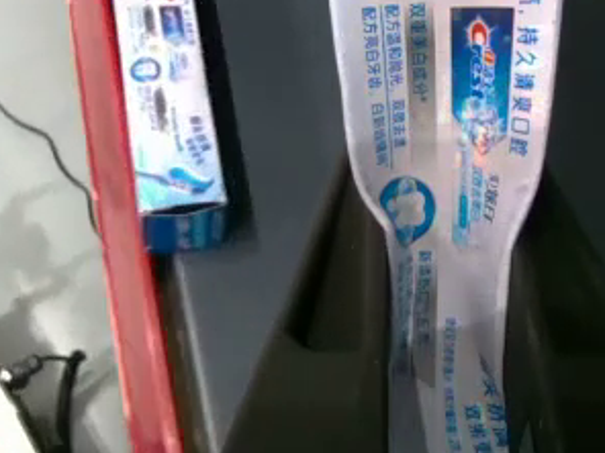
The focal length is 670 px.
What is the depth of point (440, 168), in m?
0.09
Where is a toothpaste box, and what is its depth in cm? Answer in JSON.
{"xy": [168, 107], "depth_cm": 25.7}
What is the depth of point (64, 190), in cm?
108.4
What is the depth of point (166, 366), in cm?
26.0
